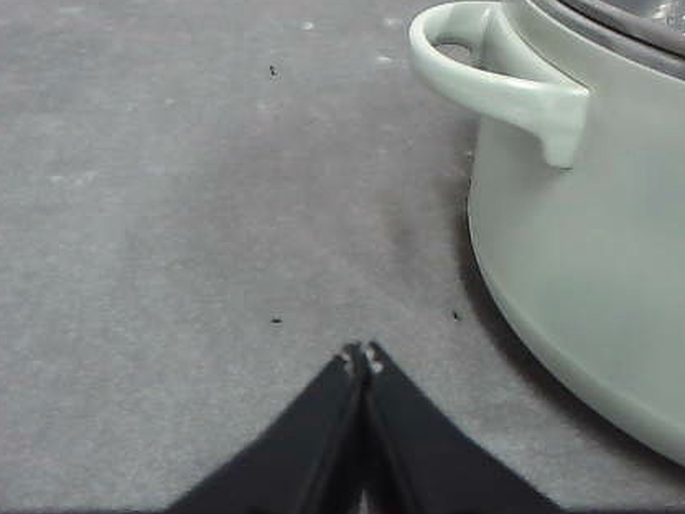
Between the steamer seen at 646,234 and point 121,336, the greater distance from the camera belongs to point 121,336.
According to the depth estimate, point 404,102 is forty-six centimetres from the camera.
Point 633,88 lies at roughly nineteen centimetres from the camera.
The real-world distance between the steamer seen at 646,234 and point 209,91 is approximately thirty-four centimetres.
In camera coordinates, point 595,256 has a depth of twenty-two centimetres.
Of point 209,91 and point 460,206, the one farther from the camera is point 209,91.
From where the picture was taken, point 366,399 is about eleven centimetres away.
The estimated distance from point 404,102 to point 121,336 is twenty-four centimetres.
